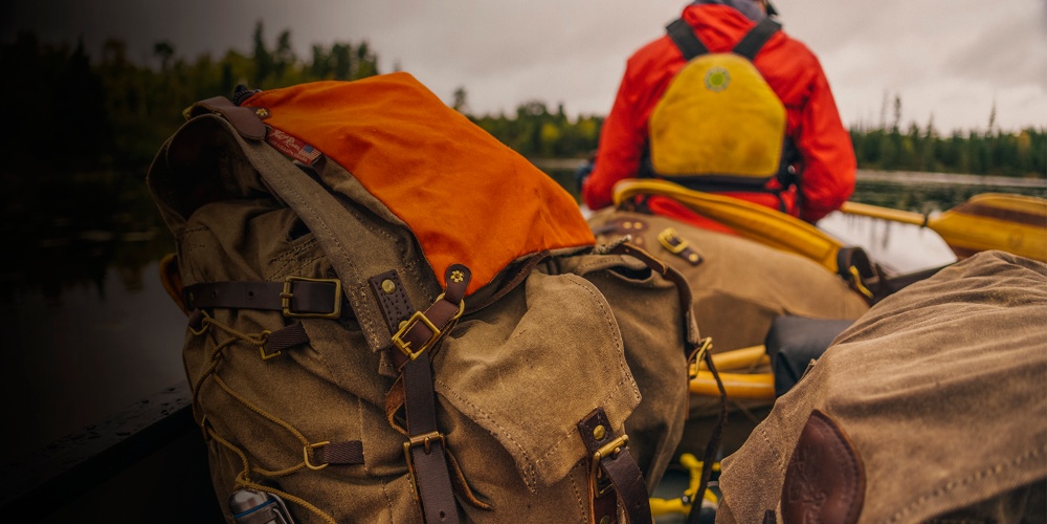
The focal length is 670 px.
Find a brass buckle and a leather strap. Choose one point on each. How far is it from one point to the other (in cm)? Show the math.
Brass buckle: at (427, 324), depth ≈ 51.4 cm
Leather strap: at (270, 296), depth ≈ 54.5 cm
Difference across the image ≈ 13.4 cm
Depth difference = 54.5 - 51.4 = 3.1 cm
Total distance = √(difference across the image² + depth difference²) = √(13.4² + 3.1²) = 13.8 cm
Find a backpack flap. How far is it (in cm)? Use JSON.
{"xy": [428, 170], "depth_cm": 58.5}
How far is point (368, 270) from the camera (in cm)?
52.3
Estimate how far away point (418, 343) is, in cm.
51.3
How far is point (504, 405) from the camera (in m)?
0.490
